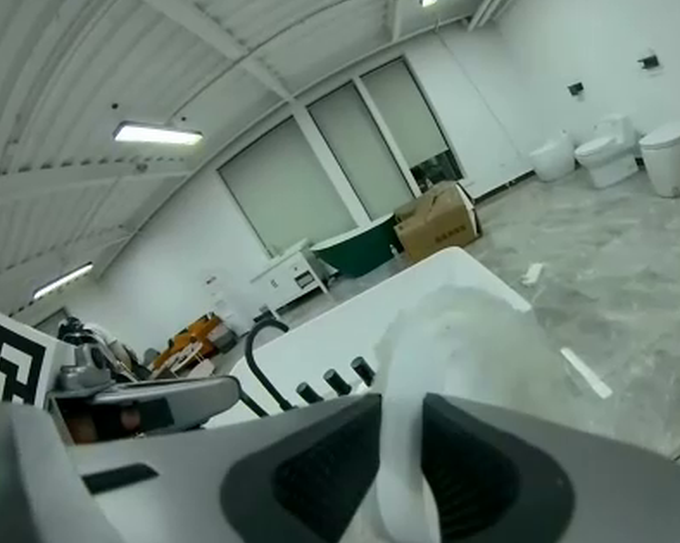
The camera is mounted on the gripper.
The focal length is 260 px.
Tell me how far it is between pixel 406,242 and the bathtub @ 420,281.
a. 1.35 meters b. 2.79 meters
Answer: a. 1.35 meters
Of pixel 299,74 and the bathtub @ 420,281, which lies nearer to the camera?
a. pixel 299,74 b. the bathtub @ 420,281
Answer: b. the bathtub @ 420,281
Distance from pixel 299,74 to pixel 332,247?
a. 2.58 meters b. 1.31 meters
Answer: a. 2.58 meters
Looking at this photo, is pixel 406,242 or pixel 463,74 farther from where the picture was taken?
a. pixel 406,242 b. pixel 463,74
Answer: b. pixel 463,74
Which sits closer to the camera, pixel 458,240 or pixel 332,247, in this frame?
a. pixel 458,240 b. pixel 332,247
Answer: a. pixel 458,240
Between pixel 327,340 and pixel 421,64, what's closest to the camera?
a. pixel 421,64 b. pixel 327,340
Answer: b. pixel 327,340
